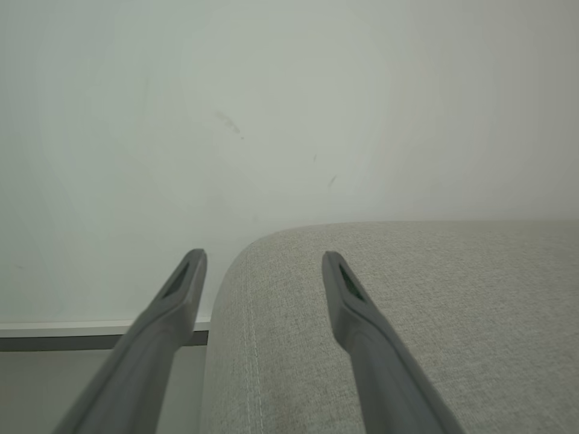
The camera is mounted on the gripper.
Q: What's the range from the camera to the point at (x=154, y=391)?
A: It's about 6.4 cm away.
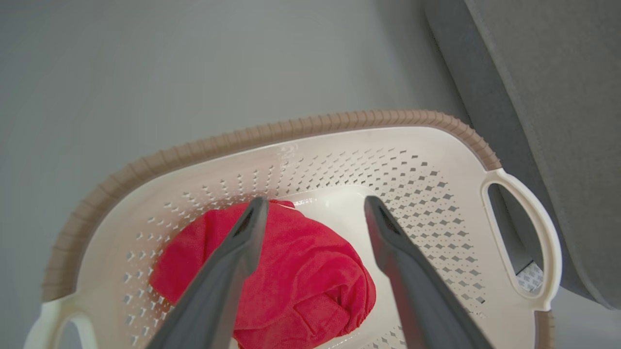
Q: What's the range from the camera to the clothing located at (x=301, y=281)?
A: It's about 21.6 cm away.
